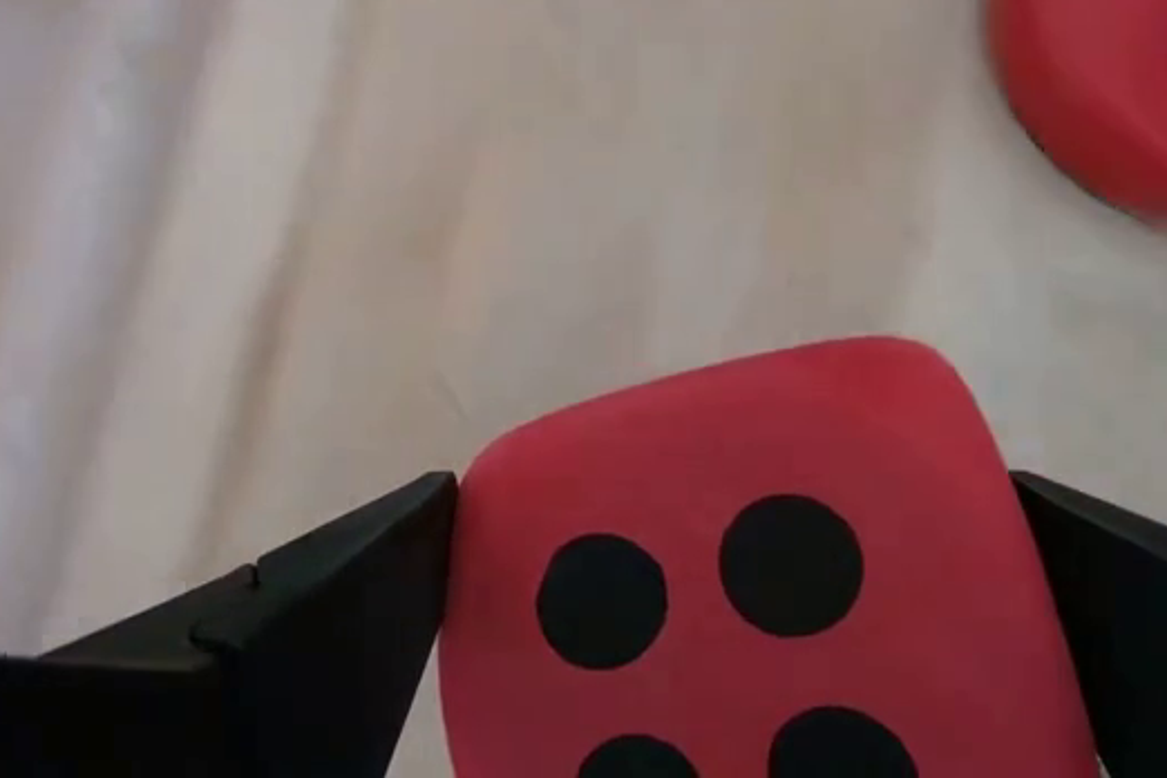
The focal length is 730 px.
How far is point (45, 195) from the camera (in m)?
0.233
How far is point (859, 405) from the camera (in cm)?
8.9
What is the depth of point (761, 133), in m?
0.229
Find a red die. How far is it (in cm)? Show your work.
Location: (752, 602)
Endpoints: (454, 558), (1036, 558)
Size in pixels = 1036 - 454 = 582 px
Actual size ≈ 7.1 cm
Distance from the camera = focal length * actual size / size in pixels = 730 * 7.1 / 582 = 8.9 cm
